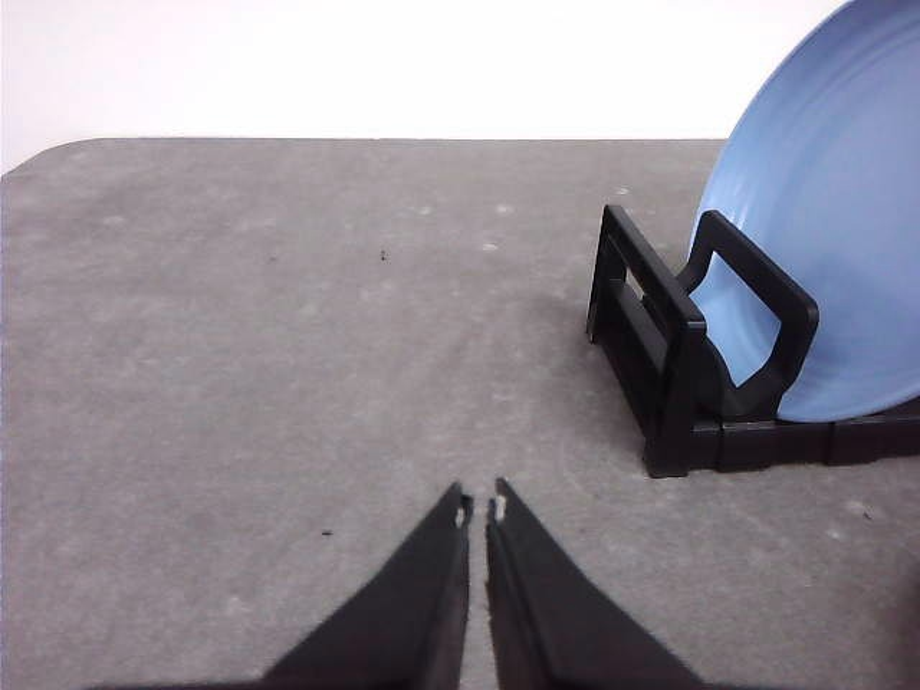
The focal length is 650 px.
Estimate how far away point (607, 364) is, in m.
0.357
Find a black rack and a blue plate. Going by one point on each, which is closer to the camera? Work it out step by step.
Black rack: pixel (705, 423), depth: about 28.4 cm
Blue plate: pixel (815, 176), depth: about 33.6 cm
Compare the depths: 28.4 < 33.6
Answer: black rack
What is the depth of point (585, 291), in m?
0.426
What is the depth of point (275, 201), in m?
0.544
